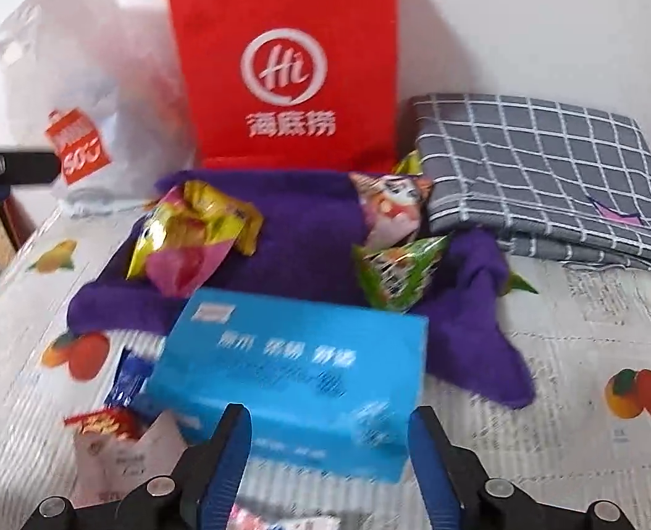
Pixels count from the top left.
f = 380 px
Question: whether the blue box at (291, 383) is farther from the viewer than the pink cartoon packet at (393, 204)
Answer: no

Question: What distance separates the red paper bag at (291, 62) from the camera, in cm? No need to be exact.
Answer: around 34 cm

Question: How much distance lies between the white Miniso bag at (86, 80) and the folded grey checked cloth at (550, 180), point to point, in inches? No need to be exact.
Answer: around 20 in

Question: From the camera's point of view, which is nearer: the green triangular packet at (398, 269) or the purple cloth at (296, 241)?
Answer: the green triangular packet

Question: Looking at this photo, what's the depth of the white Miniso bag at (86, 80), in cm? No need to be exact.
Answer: around 32 cm

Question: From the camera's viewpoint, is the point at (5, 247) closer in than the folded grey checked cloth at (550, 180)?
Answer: no

